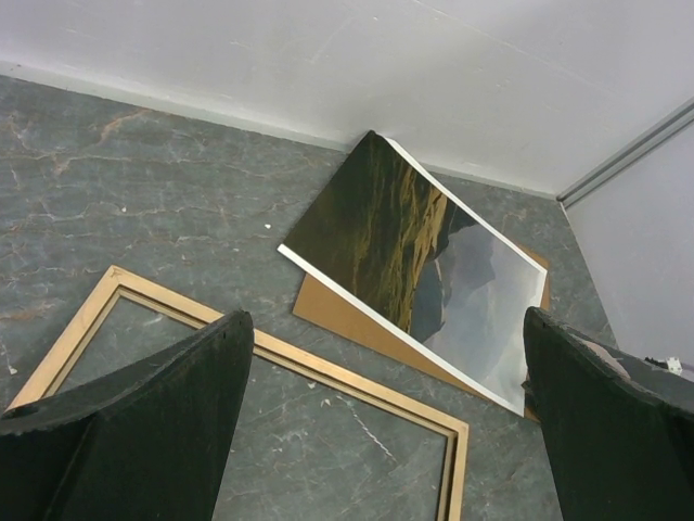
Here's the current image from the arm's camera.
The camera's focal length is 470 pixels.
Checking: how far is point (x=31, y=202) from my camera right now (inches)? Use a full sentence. From the viewpoint of this photo, point (x=31, y=202) is 19.2 inches away.
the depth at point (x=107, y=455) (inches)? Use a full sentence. Point (x=107, y=455) is at a depth of 3.0 inches.
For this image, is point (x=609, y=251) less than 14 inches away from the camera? no
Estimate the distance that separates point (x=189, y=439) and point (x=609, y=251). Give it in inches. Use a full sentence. The 3D distance between point (x=189, y=439) and point (x=609, y=251) comes to 37.5 inches.
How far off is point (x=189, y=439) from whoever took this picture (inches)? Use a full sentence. Along the camera's viewing axis, point (x=189, y=439) is 4.1 inches out.
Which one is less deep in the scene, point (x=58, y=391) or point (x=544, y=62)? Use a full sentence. Of point (x=58, y=391) and point (x=544, y=62), the camera is closer to point (x=58, y=391).
